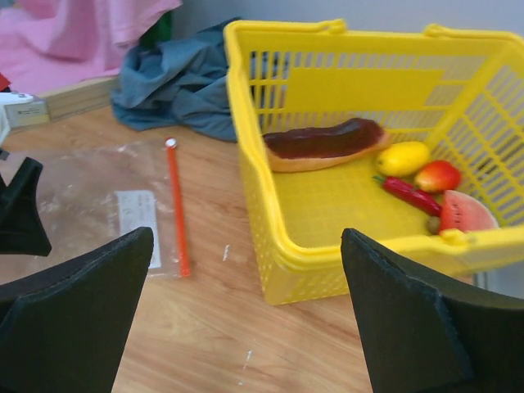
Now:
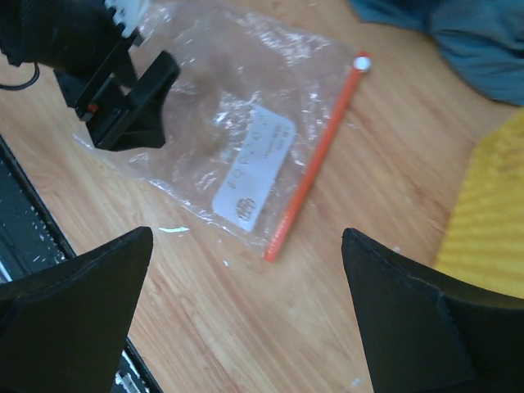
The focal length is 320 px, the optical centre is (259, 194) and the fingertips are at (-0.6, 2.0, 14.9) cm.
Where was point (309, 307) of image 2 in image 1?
[184, 320]
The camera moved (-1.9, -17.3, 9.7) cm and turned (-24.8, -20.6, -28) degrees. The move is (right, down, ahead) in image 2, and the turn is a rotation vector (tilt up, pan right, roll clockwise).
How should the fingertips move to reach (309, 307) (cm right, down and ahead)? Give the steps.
In image 1: (184, 320)
Lens distortion: small
Without the rotation = (184, 320) rotated by (24.8, 20.6, 28) degrees = (285, 159)
Parallax in y = 159 - 307 = -148 px
Pixels from centre = 159 - 194 = -35 px
Depth = (focal length · move down - pixels from centre · move ahead) / parallax = (320 · (-17.3) - (-35) · 9.7) / (-148) = (-5536 - (-339.5)) / (-148) = -5196.5 / (-148) = 35.1 cm
Right of the camera ≈ 5.6 cm
Down from the camera ≈ 12.5 cm
From the fingertips = (right, down, depth) - fingertips = (5.6, 12.5, 35.1) - (-0.6, 2.0, 14.9) = (6.2, 10.5, 20.2) cm
Is that point where the fingertips would close? no
